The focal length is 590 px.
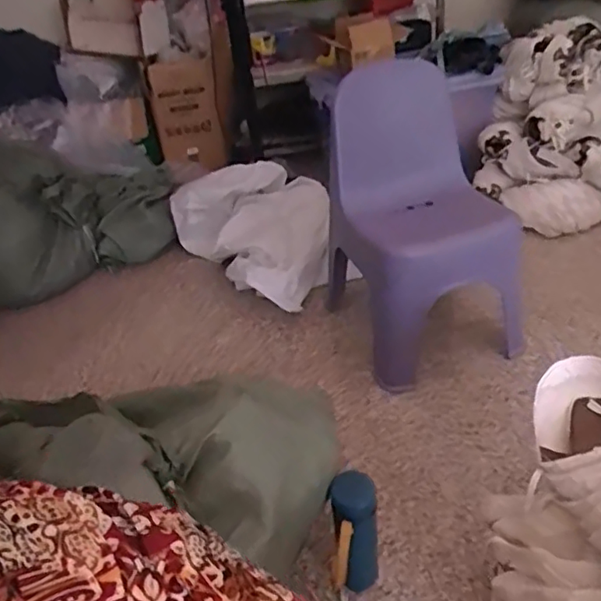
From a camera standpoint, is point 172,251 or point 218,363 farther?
point 172,251

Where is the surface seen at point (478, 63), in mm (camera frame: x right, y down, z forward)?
(515, -686, 1703)

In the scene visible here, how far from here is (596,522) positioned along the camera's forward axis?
25.05 inches

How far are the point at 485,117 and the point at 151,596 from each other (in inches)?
66.03

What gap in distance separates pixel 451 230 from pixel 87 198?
901 mm

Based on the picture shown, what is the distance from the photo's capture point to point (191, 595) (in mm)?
255

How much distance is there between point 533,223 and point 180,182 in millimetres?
956

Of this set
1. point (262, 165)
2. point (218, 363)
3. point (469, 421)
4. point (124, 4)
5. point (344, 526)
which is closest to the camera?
point (344, 526)

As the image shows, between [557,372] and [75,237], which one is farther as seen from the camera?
[75,237]

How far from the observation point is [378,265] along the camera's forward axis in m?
1.227

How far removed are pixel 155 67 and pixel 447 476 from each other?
1.245 meters

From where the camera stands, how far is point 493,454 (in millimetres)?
1072

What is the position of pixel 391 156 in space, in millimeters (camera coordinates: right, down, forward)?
(189, -298, 1213)

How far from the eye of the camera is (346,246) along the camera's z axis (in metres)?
1.283

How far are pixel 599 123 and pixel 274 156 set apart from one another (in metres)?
0.938

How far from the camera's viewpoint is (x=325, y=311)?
1.391 meters

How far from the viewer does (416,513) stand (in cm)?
99.9

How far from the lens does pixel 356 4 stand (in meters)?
1.892

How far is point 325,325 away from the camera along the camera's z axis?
137.9 centimetres

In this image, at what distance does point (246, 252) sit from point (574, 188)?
0.891m

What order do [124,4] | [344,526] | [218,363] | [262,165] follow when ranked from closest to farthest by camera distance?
[344,526], [218,363], [262,165], [124,4]

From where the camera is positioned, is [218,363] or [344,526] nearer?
[344,526]

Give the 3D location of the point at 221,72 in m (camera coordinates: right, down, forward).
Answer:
(-0.214, -0.616, 1.592)
